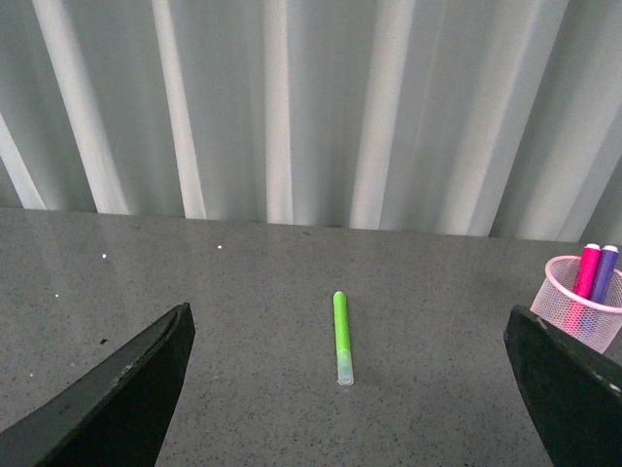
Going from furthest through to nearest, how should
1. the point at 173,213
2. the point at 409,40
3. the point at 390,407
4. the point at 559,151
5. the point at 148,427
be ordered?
the point at 173,213 → the point at 559,151 → the point at 409,40 → the point at 390,407 → the point at 148,427

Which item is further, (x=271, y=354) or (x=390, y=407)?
(x=271, y=354)

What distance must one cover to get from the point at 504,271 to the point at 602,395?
56.7cm

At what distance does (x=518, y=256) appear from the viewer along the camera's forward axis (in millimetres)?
622

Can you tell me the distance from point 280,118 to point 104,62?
10.48 inches

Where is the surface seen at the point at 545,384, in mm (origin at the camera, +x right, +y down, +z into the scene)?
(51, 32, 83)

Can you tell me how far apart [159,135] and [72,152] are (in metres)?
0.154

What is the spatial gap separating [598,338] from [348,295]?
27.7cm

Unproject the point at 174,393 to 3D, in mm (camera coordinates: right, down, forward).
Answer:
(-31, 36, 89)

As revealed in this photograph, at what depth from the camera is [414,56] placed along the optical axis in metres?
0.523

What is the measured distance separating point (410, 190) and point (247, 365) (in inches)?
16.22

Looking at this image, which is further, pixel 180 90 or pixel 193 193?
pixel 193 193

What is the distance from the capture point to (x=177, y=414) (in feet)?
1.182

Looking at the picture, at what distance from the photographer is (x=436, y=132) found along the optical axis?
62.3 cm

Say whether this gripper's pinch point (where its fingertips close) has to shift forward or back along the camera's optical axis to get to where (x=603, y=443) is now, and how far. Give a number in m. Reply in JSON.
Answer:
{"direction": "back", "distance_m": 0.032}

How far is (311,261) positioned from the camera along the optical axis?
1.919 ft

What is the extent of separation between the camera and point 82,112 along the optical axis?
0.574 m

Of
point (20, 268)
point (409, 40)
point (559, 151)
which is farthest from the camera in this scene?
point (559, 151)

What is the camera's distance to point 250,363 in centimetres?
41.6

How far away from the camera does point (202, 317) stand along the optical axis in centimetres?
47.4

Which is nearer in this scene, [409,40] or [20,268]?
[409,40]

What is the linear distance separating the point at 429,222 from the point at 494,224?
0.114 meters

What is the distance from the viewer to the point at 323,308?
49.5 cm

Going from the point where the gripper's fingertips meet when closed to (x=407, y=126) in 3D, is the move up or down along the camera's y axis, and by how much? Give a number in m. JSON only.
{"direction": "up", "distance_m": 0.190}

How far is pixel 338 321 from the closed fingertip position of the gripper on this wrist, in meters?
0.371

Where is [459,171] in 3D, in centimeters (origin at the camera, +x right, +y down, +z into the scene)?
(24.4, -11.1, 63.7)

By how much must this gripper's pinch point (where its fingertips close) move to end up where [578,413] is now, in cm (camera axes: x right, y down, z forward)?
(4.3, 1.3, -2.7)
